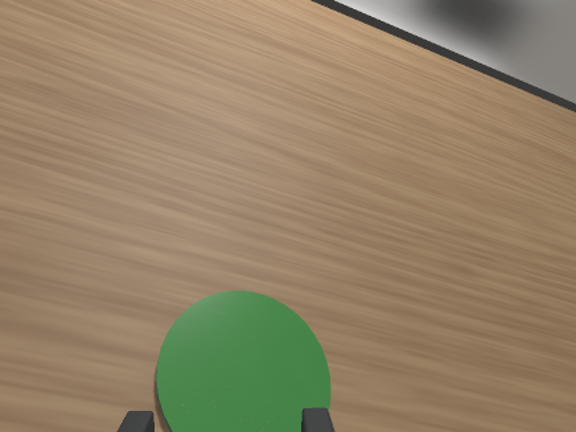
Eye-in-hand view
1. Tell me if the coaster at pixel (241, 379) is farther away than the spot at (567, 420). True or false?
False
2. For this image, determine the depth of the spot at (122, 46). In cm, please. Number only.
37.2
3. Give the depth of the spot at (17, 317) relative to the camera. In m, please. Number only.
0.177
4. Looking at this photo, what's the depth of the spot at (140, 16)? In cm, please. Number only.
43.0
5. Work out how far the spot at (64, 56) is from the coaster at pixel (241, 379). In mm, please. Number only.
315
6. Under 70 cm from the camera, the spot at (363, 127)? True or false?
True
